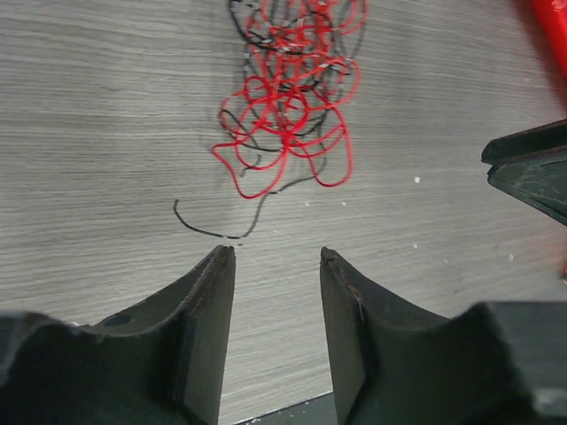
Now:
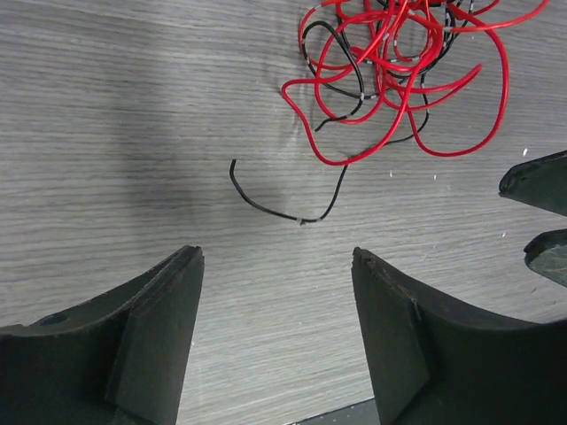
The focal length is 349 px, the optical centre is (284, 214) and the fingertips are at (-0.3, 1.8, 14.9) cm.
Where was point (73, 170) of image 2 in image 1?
[68, 215]
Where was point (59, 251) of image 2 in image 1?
[58, 274]
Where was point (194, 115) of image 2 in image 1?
[151, 172]
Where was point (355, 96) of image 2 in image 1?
[267, 150]
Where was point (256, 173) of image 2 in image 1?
[200, 209]
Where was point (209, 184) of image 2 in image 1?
[165, 219]
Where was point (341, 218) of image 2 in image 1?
[271, 239]
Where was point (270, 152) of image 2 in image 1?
[209, 194]
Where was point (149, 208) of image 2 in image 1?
[122, 239]
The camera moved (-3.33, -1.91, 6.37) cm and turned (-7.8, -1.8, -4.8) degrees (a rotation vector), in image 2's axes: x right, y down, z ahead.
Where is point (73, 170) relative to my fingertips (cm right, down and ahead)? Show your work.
Same point in image 1: (68, 215)
Lens distortion: small
Without the rotation = (68, 215) rotated by (7.8, 1.8, 4.8) degrees = (83, 150)
Parallax in y = 150 - 170 = -20 px
Pixels from centre = 150 - 214 = -64 px
Depth = (focal length · move down - pixels from centre · move ahead) / parallax = (349 · (-1.91) - (-64) · 6.37) / (-20) = (-666.59 - (-407.68)) / (-20) = -258.91 / (-20) = 12.9 cm
Right of the camera = (x - centre x) · depth / focal length = (73 - 284) · 12.9 / 349 = -7.8 cm
Down from the camera = (y - centre y) · depth / focal length = (170 - 214) · 12.9 / 349 = -1.6 cm
Offset = (right, down, depth) - fingertips = (-7.8, -1.6, 12.9) - (-0.3, 1.8, 14.9) = (-7.5, -3.4, -2.0) cm
Between the fingers? no
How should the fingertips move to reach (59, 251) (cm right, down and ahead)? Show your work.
Same point in image 1: (58, 274)
Lens distortion: small
Without the rotation = (58, 274) rotated by (7.8, 1.8, 4.8) degrees = (73, 207)
Parallax in y = 207 - 251 = -44 px
Pixels from centre = 207 - 214 = -7 px
Depth = (focal length · move down - pixels from centre · move ahead) / parallax = (349 · (-1.91) - (-7) · 6.37) / (-44) = (-666.59 - (-44.59)) / (-44) = -622 / (-44) = 14.1 cm
Right of the camera = (x - centre x) · depth / focal length = (59 - 284) · 14.1 / 349 = -9.1 cm
Down from the camera = (y - centre y) · depth / focal length = (251 - 214) · 14.1 / 349 = 1.5 cm
Offset = (right, down, depth) - fingertips = (-9.1, 1.5, 14.1) - (-0.3, 1.8, 14.9) = (-8.8, -0.3, -0.8) cm
Between the fingers? no
